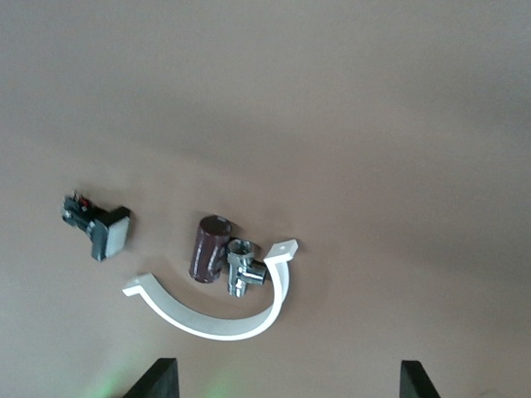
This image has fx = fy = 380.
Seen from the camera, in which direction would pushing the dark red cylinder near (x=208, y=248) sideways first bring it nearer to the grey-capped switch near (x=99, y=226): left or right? left
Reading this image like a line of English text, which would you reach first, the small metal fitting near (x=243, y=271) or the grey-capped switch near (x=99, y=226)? the grey-capped switch
